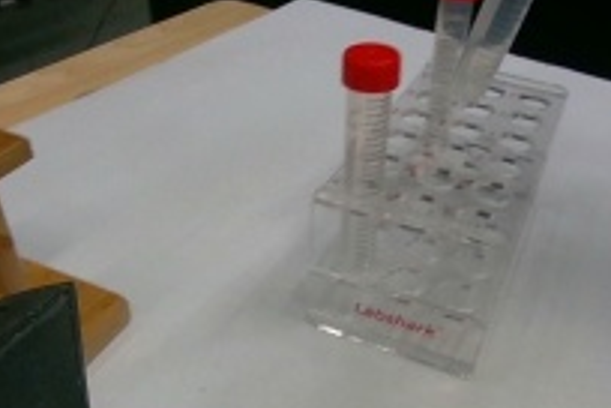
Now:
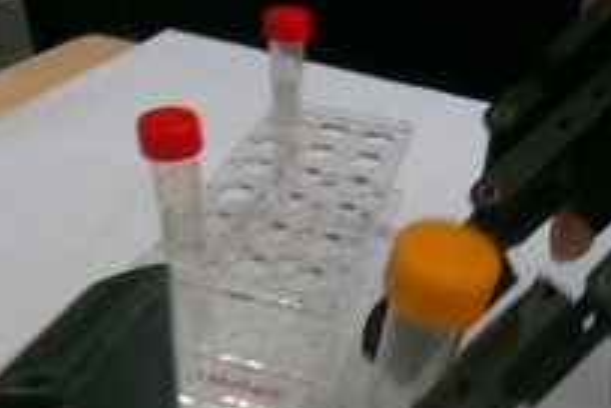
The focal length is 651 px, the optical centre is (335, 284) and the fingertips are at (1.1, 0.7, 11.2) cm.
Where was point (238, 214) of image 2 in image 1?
[404, 159]
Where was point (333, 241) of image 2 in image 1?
[498, 190]
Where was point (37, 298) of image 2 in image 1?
[198, 229]
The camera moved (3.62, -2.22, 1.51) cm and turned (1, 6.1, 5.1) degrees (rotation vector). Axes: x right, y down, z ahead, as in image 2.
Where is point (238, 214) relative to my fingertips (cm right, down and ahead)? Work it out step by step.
In image 1: (404, 159)
Lens distortion: small
Without the rotation = (404, 159) rotated by (-1, -6.1, -5.1) degrees = (324, 169)
Parallax in x = 324 - 238 = 86 px
Pixels from centre = 324 - 335 = -11 px
Depth = (focal length · move right - pixels from centre · move ahead) / parallax = (651 · 3.62 - (-11) · 1.51) / 86 = (2356.62 - (-16.61)) / 86 = 2373.23 / 86 = 27.6 cm
Right of the camera = (x - centre x) · depth / focal length = (238 - 335) · 27.6 / 651 = -4.1 cm
Down from the camera = (y - centre y) · depth / focal length = (214 - 284) · 27.6 / 651 = -3.0 cm
From the fingertips = (right, down, depth) - fingertips = (-4.1, -3.0, 27.6) - (1.1, 0.7, 11.2) = (-5.2, -3.7, 16.4) cm
Between the fingers? no
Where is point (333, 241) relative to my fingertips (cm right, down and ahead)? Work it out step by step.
In image 1: (498, 190)
Lens distortion: small
Without the rotation = (498, 190) rotated by (-1, -6.1, -5.1) degrees = (418, 193)
Parallax in x = 418 - 333 = 85 px
Pixels from centre = 418 - 335 = 83 px
Depth = (focal length · move right - pixels from centre · move ahead) / parallax = (651 · 3.62 - 83 · 1.51) / 85 = (2356.62 - 125.33) / 85 = 2231.29 / 85 = 26.3 cm
Right of the camera = (x - centre x) · depth / focal length = (333 - 335) · 26.3 / 651 = -0.1 cm
Down from the camera = (y - centre y) · depth / focal length = (241 - 284) · 26.3 / 651 = -1.7 cm
From the fingertips = (right, down, depth) - fingertips = (-0.1, -1.7, 26.3) - (1.1, 0.7, 11.2) = (-1.2, -2.4, 15.1) cm
Between the fingers? no
